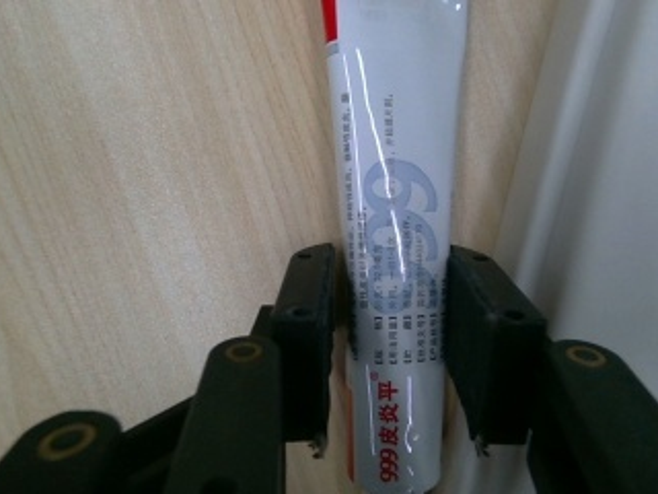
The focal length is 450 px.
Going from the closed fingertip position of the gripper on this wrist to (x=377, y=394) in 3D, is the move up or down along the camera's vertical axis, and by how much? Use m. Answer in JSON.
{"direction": "down", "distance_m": 0.022}

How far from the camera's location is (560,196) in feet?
0.351

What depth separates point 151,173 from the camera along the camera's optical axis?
10.7cm

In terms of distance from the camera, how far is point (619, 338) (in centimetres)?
11.1

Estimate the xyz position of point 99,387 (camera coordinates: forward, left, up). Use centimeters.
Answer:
(11.3, 5.7, -3.5)

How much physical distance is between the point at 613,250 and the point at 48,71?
0.465ft

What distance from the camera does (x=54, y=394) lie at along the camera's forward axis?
0.114 m

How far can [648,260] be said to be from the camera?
0.109 meters

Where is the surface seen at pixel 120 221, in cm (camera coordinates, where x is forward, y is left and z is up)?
(10.8, 5.0, 0.6)

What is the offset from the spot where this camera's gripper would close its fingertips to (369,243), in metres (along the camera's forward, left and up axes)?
(-0.028, 0.005, 0.007)

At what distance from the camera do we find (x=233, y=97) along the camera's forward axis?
0.105 m

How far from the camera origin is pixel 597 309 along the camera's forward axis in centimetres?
11.0

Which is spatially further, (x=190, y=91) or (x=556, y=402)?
(x=190, y=91)

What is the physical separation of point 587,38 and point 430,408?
0.301 ft

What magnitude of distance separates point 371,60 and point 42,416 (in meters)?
0.116

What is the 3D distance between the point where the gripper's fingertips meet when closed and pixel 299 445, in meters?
0.049

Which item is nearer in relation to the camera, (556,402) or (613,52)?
(556,402)

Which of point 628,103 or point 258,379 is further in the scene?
point 628,103

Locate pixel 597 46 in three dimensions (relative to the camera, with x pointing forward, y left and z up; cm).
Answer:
(10.3, -6.3, 4.7)

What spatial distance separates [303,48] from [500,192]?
5.8 centimetres

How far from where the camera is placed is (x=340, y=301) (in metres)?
0.095

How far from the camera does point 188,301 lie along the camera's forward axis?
0.111m

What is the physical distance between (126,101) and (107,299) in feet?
0.156

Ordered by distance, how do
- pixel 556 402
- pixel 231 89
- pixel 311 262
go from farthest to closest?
pixel 231 89 > pixel 311 262 > pixel 556 402

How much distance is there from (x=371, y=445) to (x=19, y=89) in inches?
4.39

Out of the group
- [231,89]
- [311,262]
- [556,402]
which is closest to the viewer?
[556,402]

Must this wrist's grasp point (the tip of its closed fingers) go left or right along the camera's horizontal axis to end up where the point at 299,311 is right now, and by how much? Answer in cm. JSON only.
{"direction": "left", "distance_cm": 1.7}
